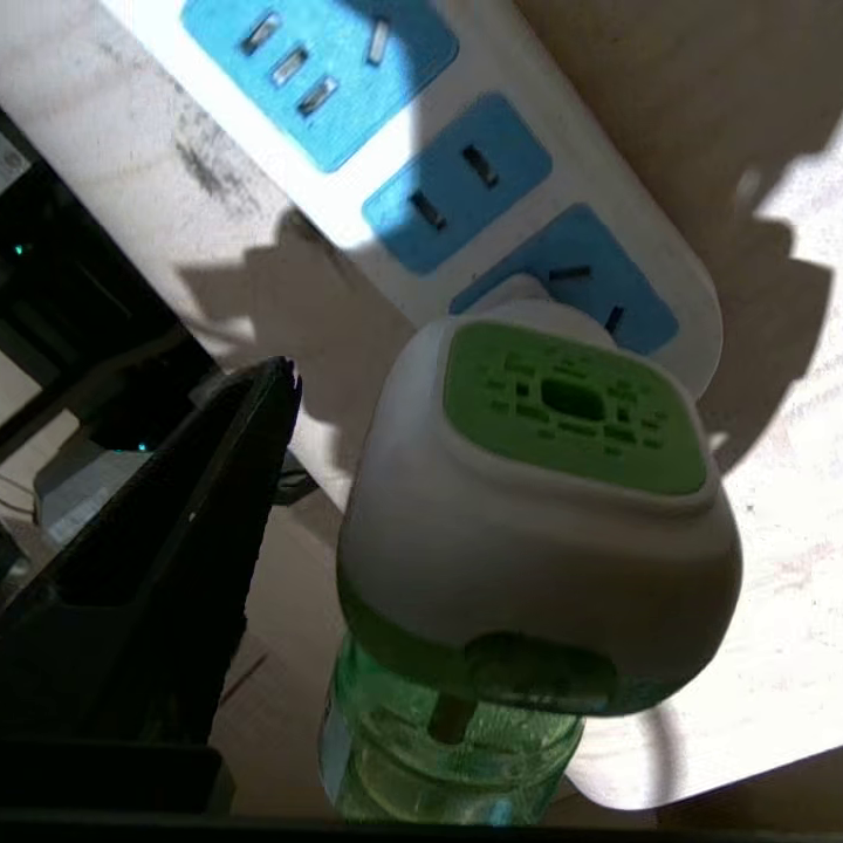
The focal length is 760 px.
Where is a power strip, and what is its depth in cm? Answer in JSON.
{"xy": [404, 112], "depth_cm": 14.1}
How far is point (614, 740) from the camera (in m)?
0.25
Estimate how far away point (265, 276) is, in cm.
17.6
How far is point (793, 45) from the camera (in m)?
0.15
